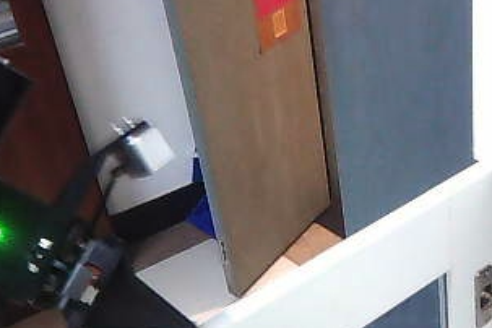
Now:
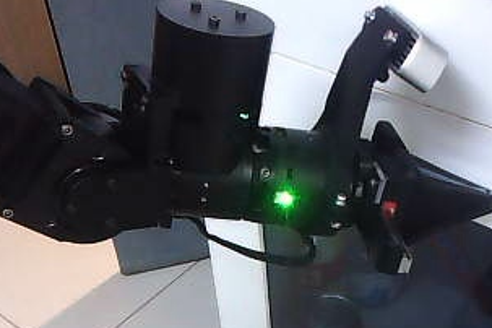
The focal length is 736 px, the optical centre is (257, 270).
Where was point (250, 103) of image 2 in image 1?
moved
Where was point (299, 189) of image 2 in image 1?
moved
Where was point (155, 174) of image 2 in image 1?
moved
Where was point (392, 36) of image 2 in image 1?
moved
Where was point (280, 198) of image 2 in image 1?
moved
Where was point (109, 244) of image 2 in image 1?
out of view
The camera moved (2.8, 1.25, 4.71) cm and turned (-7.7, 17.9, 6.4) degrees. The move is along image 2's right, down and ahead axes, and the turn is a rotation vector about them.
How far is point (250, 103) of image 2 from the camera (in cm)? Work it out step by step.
Match in image 1: it moved, so can't triangulate
Depth by eye ≈ 37.3 cm
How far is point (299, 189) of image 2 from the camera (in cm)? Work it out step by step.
Match in image 1: it moved, so can't triangulate
Depth by eye ≈ 39.4 cm
